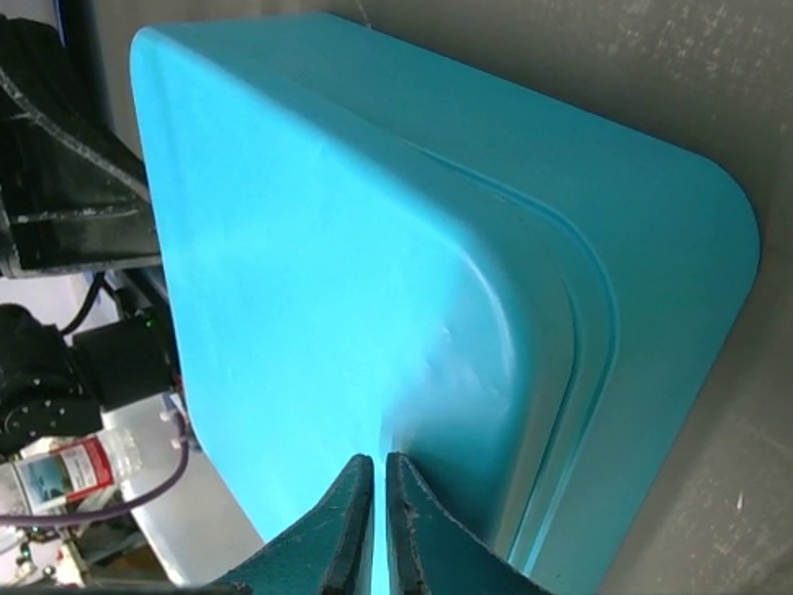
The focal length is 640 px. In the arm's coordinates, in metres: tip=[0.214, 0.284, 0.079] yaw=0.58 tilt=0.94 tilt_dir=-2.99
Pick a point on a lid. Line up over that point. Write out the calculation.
Lid: pixel (367, 260)
Where the gripper would land: (573, 371)
Gap right in the picture ≈ -0.006 m
Gap up in the picture ≈ 0.048 m
Picture right, in the arm's axes = (cos(yaw), sin(yaw)) = (cos(0.58), sin(0.58)) = (0.836, 0.548)
Picture up, in the arm's axes = (-sin(yaw), cos(yaw)) = (-0.548, 0.836)
Move = gap right · picture right + gap up · picture up = -0.006 · (0.836, 0.548) + 0.048 · (-0.548, 0.836) = (-0.031, 0.037) m
Target = tip + move = (0.214, 0.284) + (-0.031, 0.037) = (0.183, 0.321) m
Distance to move = √((-0.031)² + 0.037²) = 0.048 m
Already lined up (within 0.02 m)? 0.048 ≥ 0.02, so no
